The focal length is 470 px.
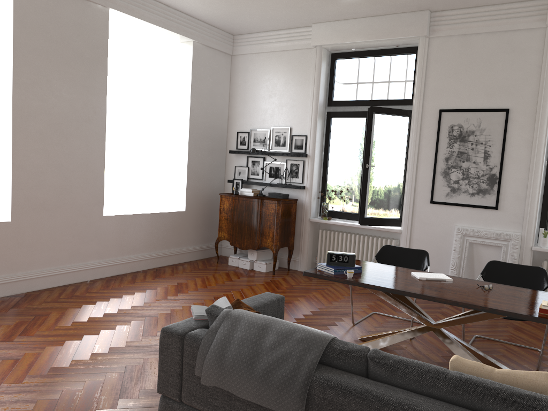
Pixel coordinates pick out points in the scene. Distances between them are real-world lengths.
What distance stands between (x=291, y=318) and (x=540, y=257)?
11.8 ft

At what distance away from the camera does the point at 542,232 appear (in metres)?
6.10

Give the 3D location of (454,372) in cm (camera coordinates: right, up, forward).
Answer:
(87, -75, 228)

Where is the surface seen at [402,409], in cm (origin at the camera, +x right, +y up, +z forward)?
(60, -90, 221)

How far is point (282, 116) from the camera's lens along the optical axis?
316 inches

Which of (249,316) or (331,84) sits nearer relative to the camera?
(249,316)

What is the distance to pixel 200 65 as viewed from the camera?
311 inches

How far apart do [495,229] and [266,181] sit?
371 centimetres

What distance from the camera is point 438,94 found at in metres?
6.65

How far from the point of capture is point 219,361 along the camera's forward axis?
273 centimetres

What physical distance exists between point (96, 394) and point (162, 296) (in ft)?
8.48

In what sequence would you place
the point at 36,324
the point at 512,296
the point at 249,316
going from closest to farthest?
1. the point at 249,316
2. the point at 512,296
3. the point at 36,324

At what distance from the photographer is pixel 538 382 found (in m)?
2.21

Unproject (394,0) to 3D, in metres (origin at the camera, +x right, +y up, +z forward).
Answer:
(1.59, 2.85, 6.28)

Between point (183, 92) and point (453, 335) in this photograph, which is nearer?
point (453, 335)

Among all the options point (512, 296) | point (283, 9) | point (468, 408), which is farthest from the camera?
point (283, 9)

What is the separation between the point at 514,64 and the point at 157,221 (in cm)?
551

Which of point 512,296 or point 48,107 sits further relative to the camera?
point 48,107

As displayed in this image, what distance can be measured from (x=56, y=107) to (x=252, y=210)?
3.18m

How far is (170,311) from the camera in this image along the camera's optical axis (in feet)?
17.7

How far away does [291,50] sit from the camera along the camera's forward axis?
7872mm

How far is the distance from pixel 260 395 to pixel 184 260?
18.7 ft

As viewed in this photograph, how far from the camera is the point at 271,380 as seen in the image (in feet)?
8.34
